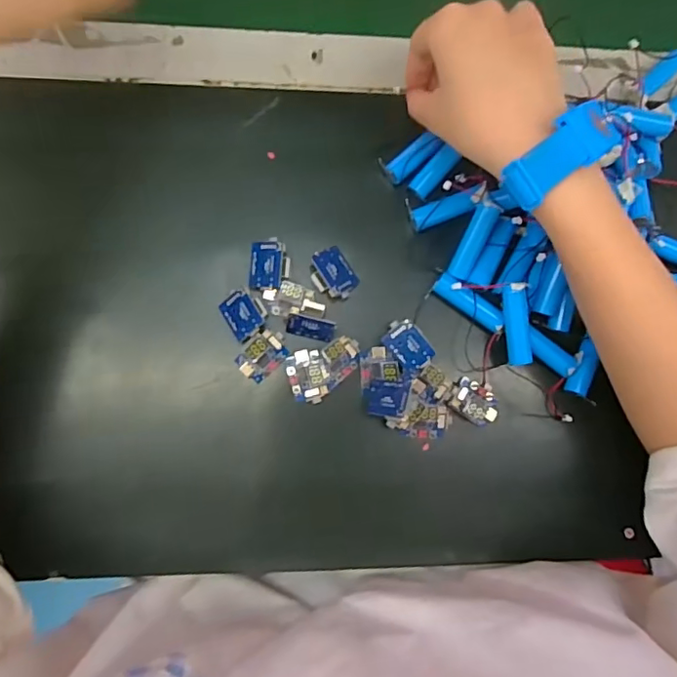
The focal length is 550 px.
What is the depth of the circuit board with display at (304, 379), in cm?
33.6
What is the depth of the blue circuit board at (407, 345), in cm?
34.3
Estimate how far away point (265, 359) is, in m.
0.33
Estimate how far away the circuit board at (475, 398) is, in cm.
34.6
